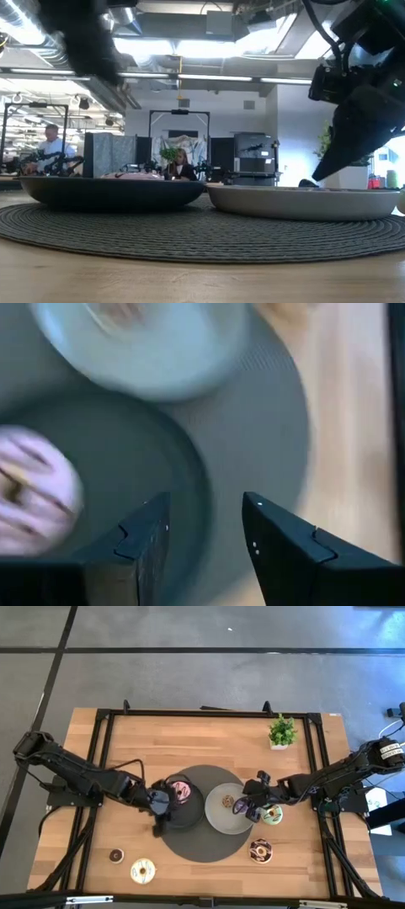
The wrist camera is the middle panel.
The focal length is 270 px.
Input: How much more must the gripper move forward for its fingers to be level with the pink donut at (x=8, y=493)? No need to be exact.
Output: 7 cm
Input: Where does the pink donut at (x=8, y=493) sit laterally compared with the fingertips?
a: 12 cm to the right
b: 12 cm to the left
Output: b
